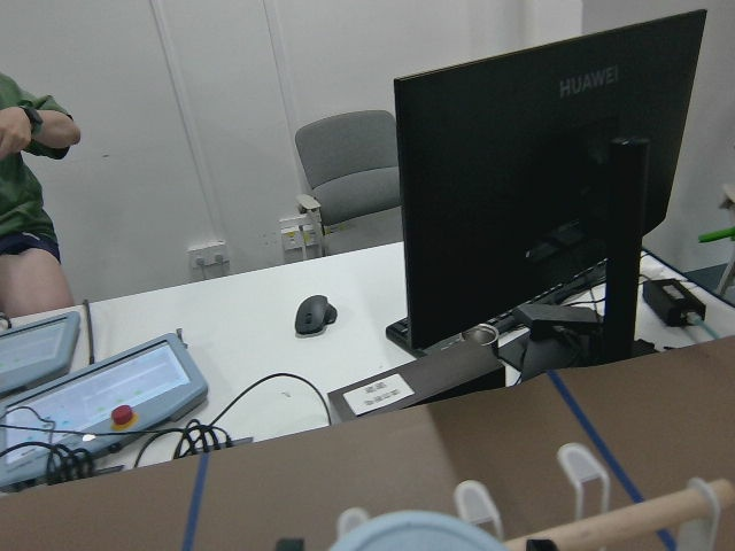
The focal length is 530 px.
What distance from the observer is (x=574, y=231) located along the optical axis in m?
0.71

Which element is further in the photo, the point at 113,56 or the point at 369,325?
the point at 113,56

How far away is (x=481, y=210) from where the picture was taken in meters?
0.60

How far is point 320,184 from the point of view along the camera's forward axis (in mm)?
2229

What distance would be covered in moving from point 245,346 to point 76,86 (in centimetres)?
171.2

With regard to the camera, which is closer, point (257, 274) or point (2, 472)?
point (2, 472)

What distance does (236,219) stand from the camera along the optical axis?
2437mm

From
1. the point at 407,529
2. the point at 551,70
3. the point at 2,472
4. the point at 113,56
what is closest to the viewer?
the point at 407,529

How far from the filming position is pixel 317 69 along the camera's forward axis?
2202mm

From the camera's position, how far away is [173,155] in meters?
2.27

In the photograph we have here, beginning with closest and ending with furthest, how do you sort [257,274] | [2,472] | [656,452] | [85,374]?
[656,452]
[2,472]
[85,374]
[257,274]

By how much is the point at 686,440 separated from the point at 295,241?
212.3 centimetres

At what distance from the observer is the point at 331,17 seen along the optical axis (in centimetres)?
212.3

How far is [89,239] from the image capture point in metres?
2.38

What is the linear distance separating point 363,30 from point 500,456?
6.641 feet

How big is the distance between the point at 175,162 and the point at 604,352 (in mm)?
2034

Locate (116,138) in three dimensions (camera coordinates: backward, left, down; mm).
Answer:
(-2207, 1049, -564)

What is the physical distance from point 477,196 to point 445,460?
28.2cm

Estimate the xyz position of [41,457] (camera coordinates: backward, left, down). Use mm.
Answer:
(-718, 444, 250)

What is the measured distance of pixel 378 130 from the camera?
2248mm

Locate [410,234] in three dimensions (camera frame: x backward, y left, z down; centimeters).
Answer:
(-56.9, -4.5, -4.2)

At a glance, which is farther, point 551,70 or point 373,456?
point 551,70

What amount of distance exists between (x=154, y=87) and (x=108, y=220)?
629 mm
